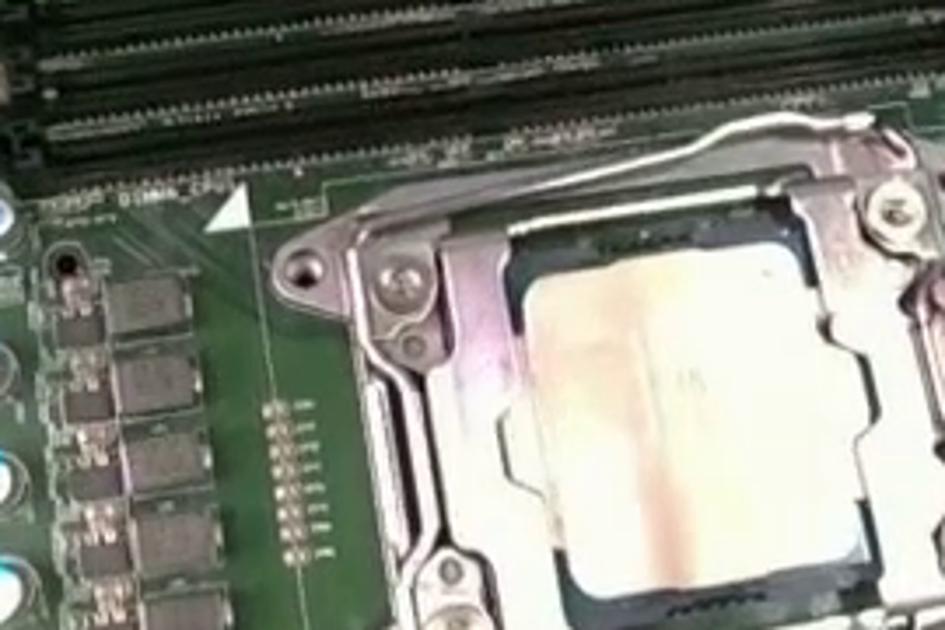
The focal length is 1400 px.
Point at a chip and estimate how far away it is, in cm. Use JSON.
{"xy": [155, 383], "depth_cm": 18.0}
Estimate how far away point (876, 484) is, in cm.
18.2
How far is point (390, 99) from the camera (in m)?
0.195
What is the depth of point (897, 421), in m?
0.184
